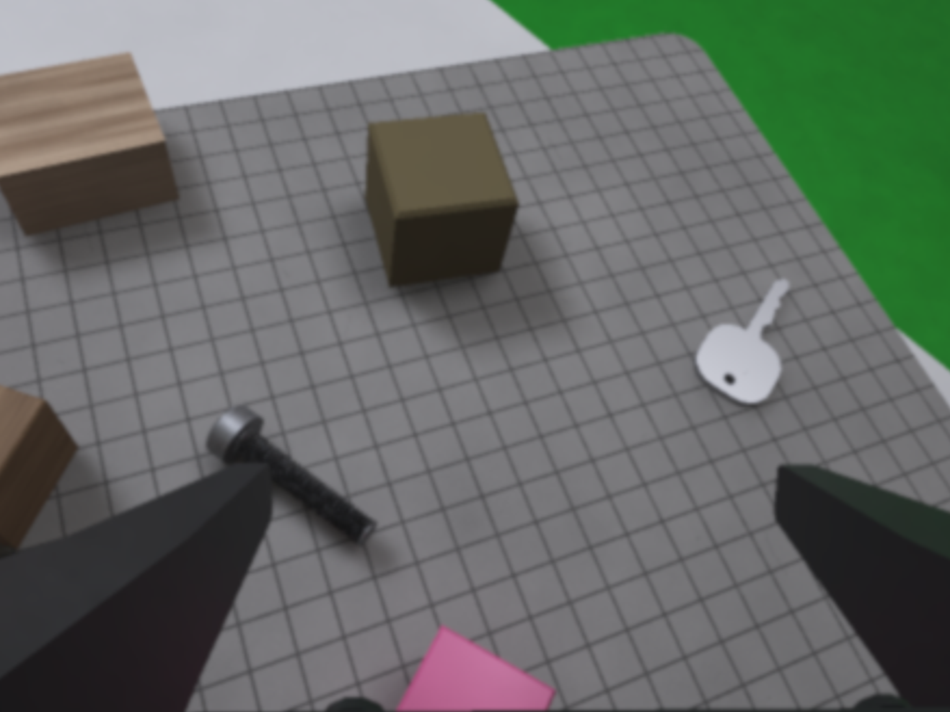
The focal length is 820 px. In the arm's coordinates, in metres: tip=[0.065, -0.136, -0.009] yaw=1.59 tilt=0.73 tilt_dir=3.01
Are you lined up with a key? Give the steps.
Key: pixel (741, 356)
Where the gripper would land if it went straight down: (459, 609)
Offset right in the picture ≈ 0.090 m
Offset up in the picture ≈ 0.080 m
Picture right, in the arm's axes = (cos(yaw), sin(yaw)) = (cos(1.59), sin(1.59)) = (-0.019, 1.000)
Picture up, in the arm's axes = (-sin(yaw), cos(yaw)) = (-1.000, -0.019)
Move = offset right × picture right + offset up × picture up = 0.090 × (-0.019, 1.000) + 0.080 × (-1.000, -0.019) = (-0.082, 0.088) m
Target = tip + move = (0.065, -0.136) + (-0.082, 0.088) = (-0.017, -0.048) m
Length of the move = √((-0.082)² + 0.088²) = 0.120 m
Lined up (within 0.02 m)? 0.120 ≥ 0.02, so no
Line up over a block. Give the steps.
Block: pixel (74, 141)
Where the gripper would land if it went straight down: (459, 609)
Offset right in the picture ≈ -0.115 m
Offset up in the picture ≈ 0.122 m
Picture right, in the arm's axes = (cos(yaw), sin(yaw)) = (cos(1.59), sin(1.59)) = (-0.019, 1.000)
Picture up, in the arm's axes = (-sin(yaw), cos(yaw)) = (-1.000, -0.019)
Move = offset right × picture right + offset up × picture up = -0.115 × (-0.019, 1.000) + 0.122 × (-1.000, -0.019) = (-0.120, -0.117) m
Target = tip + move = (0.065, -0.136) + (-0.120, -0.117) = (-0.055, -0.253) m
Length of the move = √((-0.120)² + (-0.117)²) = 0.168 m
Lined up before the move (within 0.02 m)? 0.168 ≥ 0.02, so no
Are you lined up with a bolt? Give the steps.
Bolt: pixel (286, 475)
Where the gripper would land if it went straight down: (459, 609)
Offset right in the picture ≈ -0.046 m
Offset up in the picture ≈ 0.030 m
Picture right, in the arm's axes = (cos(yaw), sin(yaw)) = (cos(1.59), sin(1.59)) = (-0.019, 1.000)
Picture up, in the arm's axes = (-sin(yaw), cos(yaw)) = (-1.000, -0.019)
Move = offset right × picture right + offset up × picture up = -0.046 × (-0.019, 1.000) + 0.030 × (-1.000, -0.019) = (-0.029, -0.047) m
Target = tip + move = (0.065, -0.136) + (-0.029, -0.047) = (0.036, -0.183) m
Length of the move = √((-0.029)² + (-0.047)²) = 0.055 m
Lined up (within 0.02 m)? 0.055 ≥ 0.02, so no
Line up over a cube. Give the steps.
Cube: pixel (438, 198)
Where the gripper would land if it went straight down: (459, 609)
Offset right in the picture ≈ -0.011 m
Offset up in the picture ≈ 0.105 m
Picture right, in the arm's axes = (cos(yaw), sin(yaw)) = (cos(1.59), sin(1.59)) = (-0.019, 1.000)
Picture up, in the arm's axes = (-sin(yaw), cos(yaw)) = (-1.000, -0.019)
Move = offset right × picture right + offset up × picture up = -0.011 × (-0.019, 1.000) + 0.105 × (-1.000, -0.019) = (-0.105, -0.013) m
Target = tip + move = (0.065, -0.136) + (-0.105, -0.013) = (-0.040, -0.149) m
Length of the move = √((-0.105)² + (-0.013)²) = 0.106 m
Lined up before the move (within 0.02 m)? 0.106 ≥ 0.02, so no
